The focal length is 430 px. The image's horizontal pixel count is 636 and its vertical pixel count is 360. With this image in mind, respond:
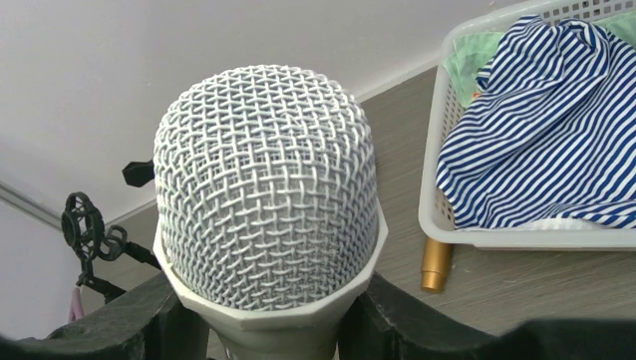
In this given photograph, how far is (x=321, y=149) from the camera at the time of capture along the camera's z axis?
7.8 centimetres

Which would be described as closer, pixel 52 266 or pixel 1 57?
pixel 1 57

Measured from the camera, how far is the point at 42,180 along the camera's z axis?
939 millimetres

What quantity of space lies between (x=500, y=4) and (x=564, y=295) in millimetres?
499

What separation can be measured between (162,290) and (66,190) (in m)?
1.041

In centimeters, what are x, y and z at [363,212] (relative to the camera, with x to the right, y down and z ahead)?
(0.9, 0.7, 8.6)

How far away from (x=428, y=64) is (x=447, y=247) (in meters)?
0.370

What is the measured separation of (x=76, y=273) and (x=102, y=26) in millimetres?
655

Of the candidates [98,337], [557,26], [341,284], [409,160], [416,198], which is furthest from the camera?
[409,160]

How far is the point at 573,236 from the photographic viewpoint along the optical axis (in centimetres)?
40.7

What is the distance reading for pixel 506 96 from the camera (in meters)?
0.572

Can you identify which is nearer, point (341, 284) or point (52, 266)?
point (341, 284)

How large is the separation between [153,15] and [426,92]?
0.465 meters

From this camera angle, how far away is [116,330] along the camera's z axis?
71 mm

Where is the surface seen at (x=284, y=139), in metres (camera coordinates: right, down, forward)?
(-0.006, -0.007, 0.077)

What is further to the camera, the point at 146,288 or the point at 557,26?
the point at 557,26

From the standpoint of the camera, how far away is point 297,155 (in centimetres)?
7.6

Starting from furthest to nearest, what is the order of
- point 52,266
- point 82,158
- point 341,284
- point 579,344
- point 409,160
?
1. point 52,266
2. point 82,158
3. point 409,160
4. point 341,284
5. point 579,344

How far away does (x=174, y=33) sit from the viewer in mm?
717

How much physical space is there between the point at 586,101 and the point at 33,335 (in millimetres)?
1099

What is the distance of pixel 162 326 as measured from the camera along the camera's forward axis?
7.9 centimetres

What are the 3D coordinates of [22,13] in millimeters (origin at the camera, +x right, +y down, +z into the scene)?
(-472, -267, 659)

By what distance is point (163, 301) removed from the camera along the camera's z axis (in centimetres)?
8.9
